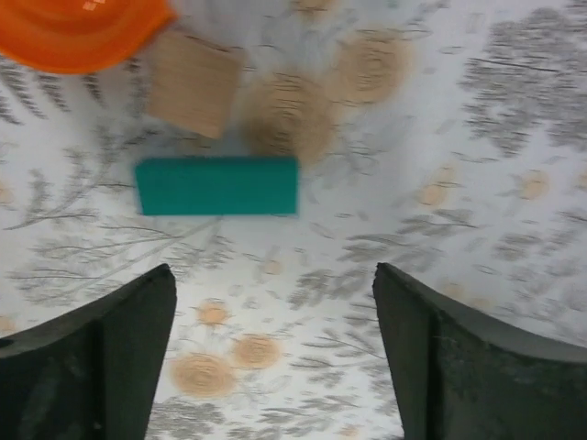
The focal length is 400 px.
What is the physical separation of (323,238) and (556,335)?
15.3cm

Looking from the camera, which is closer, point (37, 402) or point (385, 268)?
point (37, 402)

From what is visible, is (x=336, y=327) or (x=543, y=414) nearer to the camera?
(x=543, y=414)

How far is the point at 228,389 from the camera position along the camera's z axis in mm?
258

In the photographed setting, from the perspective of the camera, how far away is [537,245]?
20.9cm

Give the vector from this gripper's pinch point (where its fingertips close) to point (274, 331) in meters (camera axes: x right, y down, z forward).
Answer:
(-0.004, 0.046, 0.086)

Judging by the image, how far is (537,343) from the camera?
77 mm

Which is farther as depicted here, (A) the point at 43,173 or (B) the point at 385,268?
(A) the point at 43,173

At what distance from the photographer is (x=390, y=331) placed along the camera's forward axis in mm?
129

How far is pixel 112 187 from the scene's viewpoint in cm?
19.3

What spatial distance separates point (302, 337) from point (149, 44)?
6.89 inches

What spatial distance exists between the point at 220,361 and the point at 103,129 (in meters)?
0.15

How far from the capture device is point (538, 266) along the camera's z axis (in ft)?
0.70

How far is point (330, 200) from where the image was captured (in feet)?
0.65

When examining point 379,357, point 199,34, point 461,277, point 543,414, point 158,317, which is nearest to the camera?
point 543,414

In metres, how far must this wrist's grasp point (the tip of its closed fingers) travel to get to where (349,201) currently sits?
0.07

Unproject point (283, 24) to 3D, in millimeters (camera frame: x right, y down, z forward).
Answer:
(-4, -80, 162)

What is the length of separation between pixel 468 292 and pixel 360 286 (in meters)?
0.06

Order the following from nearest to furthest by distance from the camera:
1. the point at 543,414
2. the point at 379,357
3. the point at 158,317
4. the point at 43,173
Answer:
the point at 543,414 → the point at 158,317 → the point at 43,173 → the point at 379,357

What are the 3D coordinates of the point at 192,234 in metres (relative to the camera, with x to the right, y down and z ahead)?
(-0.053, 0.007, 0.205)

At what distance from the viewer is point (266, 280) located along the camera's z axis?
8.61 inches

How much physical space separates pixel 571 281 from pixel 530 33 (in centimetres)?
13.4

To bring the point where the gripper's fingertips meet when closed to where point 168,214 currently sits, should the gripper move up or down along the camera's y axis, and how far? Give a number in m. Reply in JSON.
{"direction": "up", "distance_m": 0.022}

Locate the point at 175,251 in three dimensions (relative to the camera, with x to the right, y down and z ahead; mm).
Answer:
(-63, 17, 210)

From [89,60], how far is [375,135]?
12.4 cm

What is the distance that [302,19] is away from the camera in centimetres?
16.1

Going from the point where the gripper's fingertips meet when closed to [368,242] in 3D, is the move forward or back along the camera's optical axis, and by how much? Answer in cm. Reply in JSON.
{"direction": "forward", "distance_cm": 5.9}
